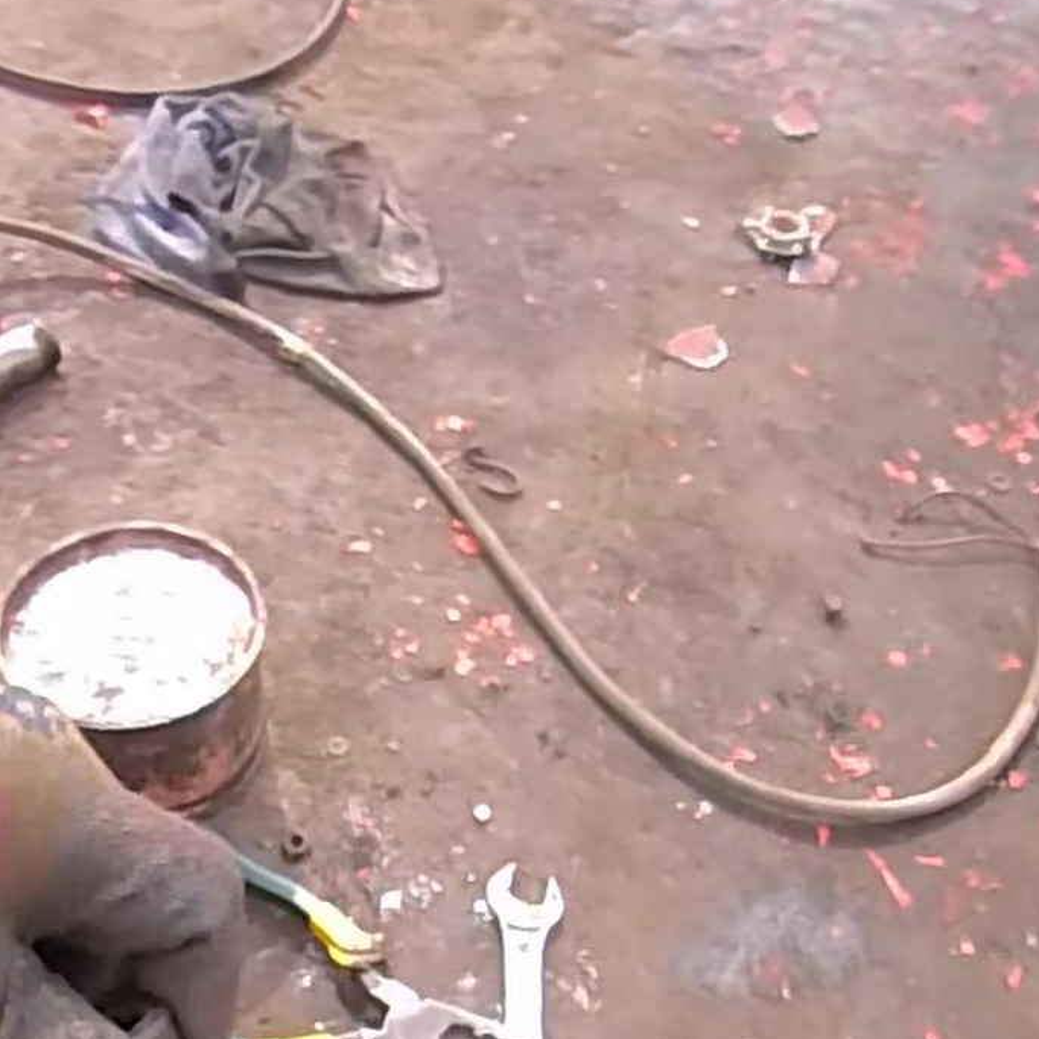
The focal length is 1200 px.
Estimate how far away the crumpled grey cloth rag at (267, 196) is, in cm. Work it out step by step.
Edges: (124, 147), (442, 287)
Real size ≈ 26.5 cm
Size in pixels = √((442 − 124)² + (287 − 147)²) = 347 px
Distance from the camera = focal length × real size / size in pixels = 1200 × 26.5 / 347 = 91.6 cm
